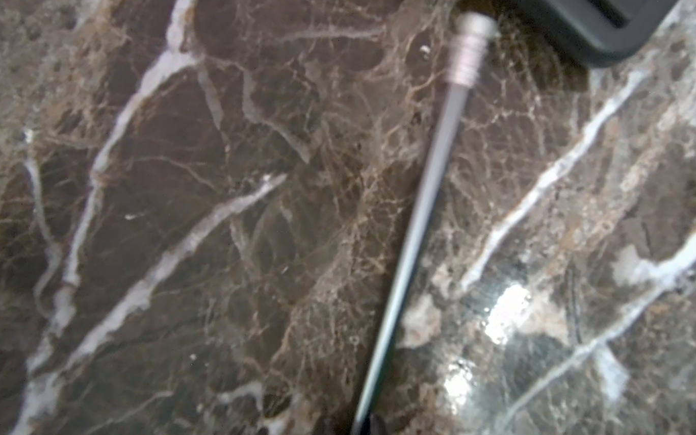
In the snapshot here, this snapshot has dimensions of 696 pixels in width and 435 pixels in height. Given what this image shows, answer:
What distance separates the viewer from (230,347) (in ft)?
0.306

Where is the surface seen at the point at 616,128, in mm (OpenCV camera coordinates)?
(73, -22, 94)

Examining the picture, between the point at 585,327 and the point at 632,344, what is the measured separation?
0.013 m

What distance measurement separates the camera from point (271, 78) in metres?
0.099

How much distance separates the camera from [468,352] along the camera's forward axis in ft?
0.298

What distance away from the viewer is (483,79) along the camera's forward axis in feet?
0.316

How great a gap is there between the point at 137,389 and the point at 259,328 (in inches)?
1.49

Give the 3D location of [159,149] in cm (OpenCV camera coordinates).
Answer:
(-5.3, -1.8, 9.8)

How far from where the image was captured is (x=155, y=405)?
0.305 ft

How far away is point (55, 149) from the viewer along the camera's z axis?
10.0cm

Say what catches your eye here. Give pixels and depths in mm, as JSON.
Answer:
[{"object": "dark pencil", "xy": [419, 212], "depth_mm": 94}]

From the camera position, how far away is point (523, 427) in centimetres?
8.9

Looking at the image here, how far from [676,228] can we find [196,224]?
0.131 metres

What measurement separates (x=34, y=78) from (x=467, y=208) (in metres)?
0.127

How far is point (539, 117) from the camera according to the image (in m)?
0.095
